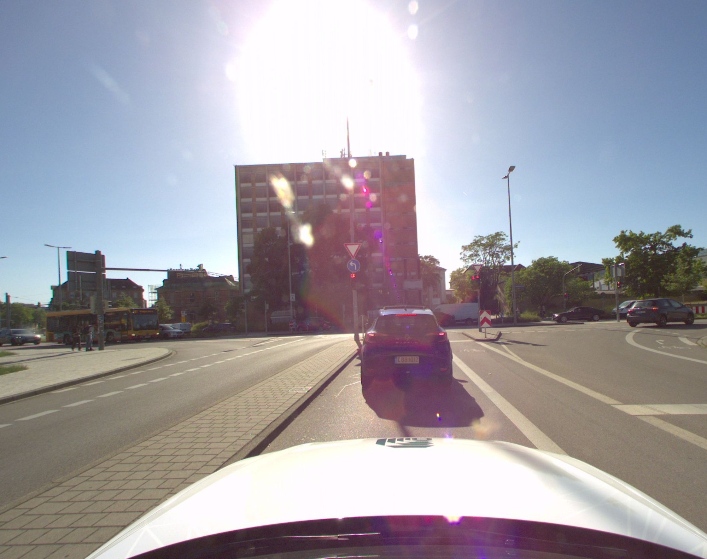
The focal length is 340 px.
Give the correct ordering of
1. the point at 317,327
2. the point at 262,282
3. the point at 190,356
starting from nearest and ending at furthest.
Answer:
the point at 190,356, the point at 317,327, the point at 262,282

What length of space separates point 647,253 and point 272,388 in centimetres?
5319

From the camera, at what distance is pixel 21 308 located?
6478 centimetres

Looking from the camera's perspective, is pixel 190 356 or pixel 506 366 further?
pixel 190 356

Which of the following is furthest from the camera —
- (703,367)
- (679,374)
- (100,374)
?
(100,374)

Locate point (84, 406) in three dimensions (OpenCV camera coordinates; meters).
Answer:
(-4.89, 2.34, 6.92)

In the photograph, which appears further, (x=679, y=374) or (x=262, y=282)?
(x=262, y=282)

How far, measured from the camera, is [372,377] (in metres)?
6.45

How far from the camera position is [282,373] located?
26.0 feet

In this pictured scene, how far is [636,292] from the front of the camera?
4170 cm

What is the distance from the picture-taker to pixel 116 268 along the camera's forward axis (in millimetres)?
25017

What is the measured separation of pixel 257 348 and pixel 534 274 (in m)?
37.7

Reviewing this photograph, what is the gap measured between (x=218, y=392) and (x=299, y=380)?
1.57 metres

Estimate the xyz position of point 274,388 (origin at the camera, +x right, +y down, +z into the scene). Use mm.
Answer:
(-1372, 1952, 6294)

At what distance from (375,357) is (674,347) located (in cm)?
1128

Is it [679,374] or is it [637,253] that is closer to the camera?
[679,374]

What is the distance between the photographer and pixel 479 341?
14.5 meters

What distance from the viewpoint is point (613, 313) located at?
114ft

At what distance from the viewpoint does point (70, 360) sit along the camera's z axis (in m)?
17.3

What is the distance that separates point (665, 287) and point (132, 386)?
180ft

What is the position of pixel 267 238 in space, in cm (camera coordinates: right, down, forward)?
(-1266, -603, 5565)

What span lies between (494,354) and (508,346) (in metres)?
2.27

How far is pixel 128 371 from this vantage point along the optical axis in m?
11.9
